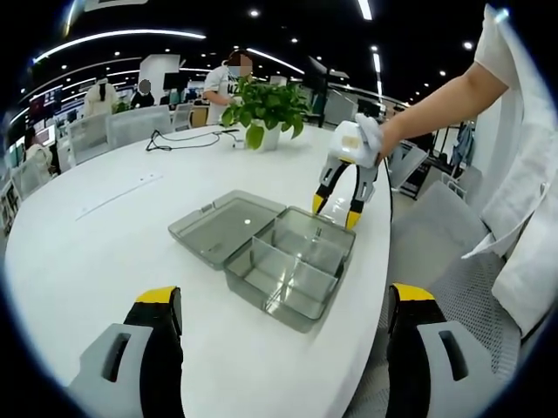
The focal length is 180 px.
Depth-wise, of the point at x=250, y=255 and the point at x=166, y=297, the nearer is the point at x=166, y=297.
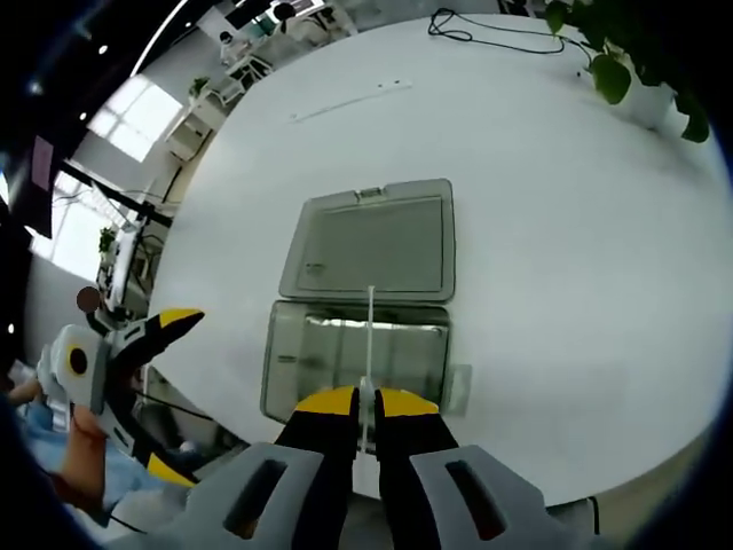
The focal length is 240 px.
Depth-wise, of the point at x=432, y=472 and the point at x=236, y=380, the nearer is the point at x=432, y=472.
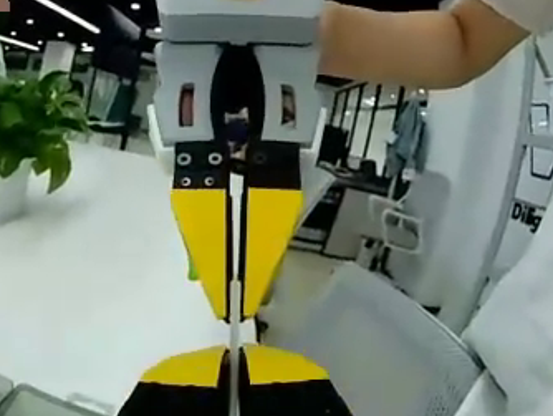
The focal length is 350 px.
Depth-wise, of the point at x=14, y=350 and the point at x=399, y=128, the nearer is the point at x=14, y=350.
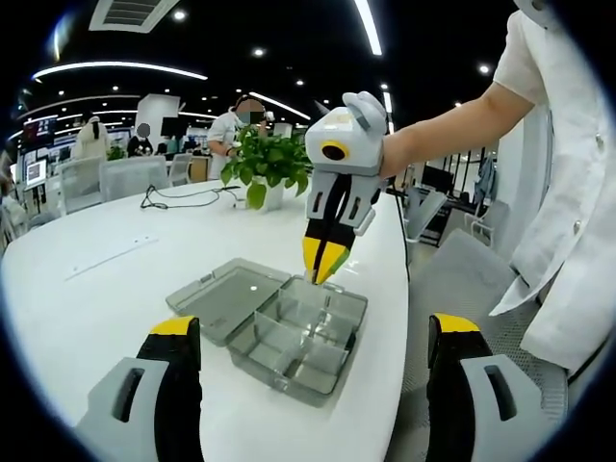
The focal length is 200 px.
Depth-wise, of the point at x=215, y=291 and the point at x=287, y=165, the nearer is the point at x=215, y=291.
